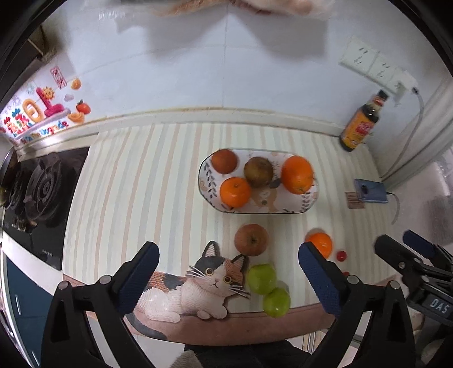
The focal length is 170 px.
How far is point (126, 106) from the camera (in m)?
0.397
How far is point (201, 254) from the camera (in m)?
0.333
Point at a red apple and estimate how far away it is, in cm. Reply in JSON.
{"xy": [251, 239], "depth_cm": 29.2}
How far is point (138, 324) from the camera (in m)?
0.256
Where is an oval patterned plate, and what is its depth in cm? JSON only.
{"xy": [309, 204], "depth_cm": 35.8}
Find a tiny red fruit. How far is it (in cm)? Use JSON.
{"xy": [342, 255], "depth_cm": 32.0}
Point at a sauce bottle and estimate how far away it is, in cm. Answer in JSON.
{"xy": [359, 127], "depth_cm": 37.1}
